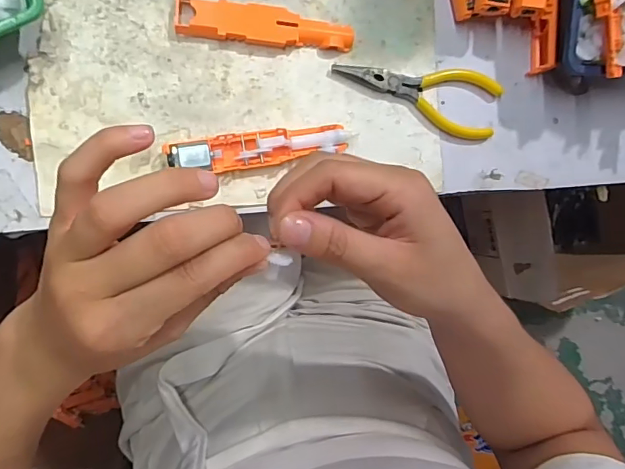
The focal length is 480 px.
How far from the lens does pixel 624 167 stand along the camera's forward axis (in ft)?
1.299

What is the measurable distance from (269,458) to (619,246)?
99.2cm

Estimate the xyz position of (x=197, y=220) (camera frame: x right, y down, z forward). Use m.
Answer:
(-0.044, -0.005, 0.184)

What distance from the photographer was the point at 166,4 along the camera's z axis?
12.52 inches

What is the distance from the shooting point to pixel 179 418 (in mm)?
391

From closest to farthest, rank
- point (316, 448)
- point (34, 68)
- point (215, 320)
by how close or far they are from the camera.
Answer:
point (34, 68) → point (316, 448) → point (215, 320)

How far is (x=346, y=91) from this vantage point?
348mm

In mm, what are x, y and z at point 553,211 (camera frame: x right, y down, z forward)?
(550, -53, 1106)

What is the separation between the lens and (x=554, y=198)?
1.093 metres

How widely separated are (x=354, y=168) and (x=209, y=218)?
0.070 metres

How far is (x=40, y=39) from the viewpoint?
302 millimetres

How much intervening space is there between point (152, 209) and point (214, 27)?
0.190m

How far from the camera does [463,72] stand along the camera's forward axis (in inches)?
14.32

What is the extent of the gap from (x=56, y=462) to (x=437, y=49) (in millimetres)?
859

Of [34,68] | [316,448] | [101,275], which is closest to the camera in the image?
[101,275]

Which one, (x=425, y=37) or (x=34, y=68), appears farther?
(x=425, y=37)

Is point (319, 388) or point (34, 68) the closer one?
point (34, 68)

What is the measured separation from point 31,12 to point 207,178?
182 millimetres

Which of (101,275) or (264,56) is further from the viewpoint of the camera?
(264,56)

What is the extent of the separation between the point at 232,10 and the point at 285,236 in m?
0.186

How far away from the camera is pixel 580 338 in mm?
1129

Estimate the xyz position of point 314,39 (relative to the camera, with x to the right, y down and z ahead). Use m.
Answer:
(0.001, -0.135, 0.335)

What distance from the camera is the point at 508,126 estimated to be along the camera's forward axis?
0.375 meters
